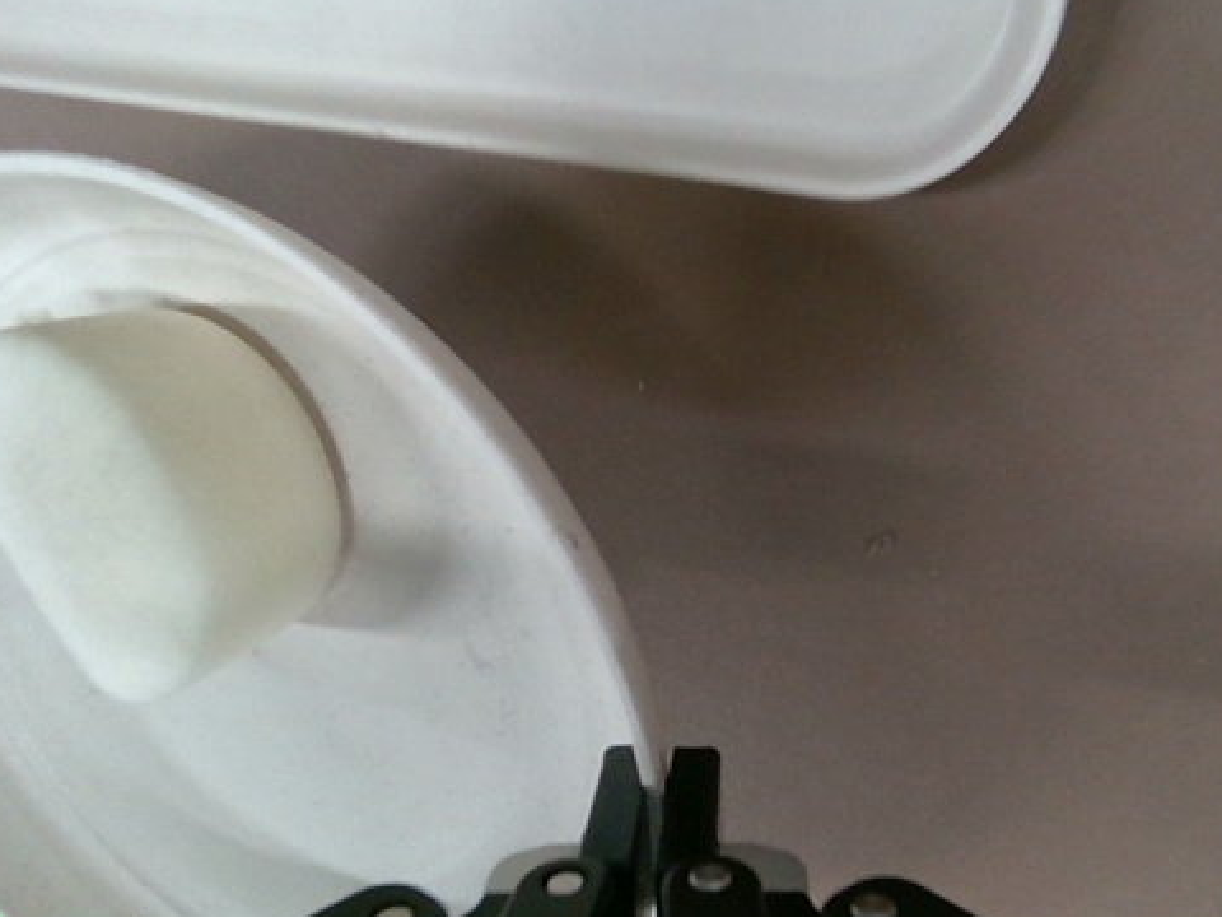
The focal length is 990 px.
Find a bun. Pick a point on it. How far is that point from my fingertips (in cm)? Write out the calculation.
Where the fingertips would meet: pixel (661, 801), depth ≈ 16.4 cm
Bun: pixel (148, 500), depth ≈ 16.0 cm
Ahead = object depth - fingertip depth = 16.0 - 16.4 = -0.4 cm
Right of the fingertips ≈ -8.4 cm
Down from the fingertips ≈ -5.0 cm
Total distance = √(ahead² + right² + down²) = √((-0.4)² + (-8.4)² + (-5.0)²) = 9.8 cm
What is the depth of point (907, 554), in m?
0.220
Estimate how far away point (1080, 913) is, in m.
0.244
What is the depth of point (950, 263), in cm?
18.9
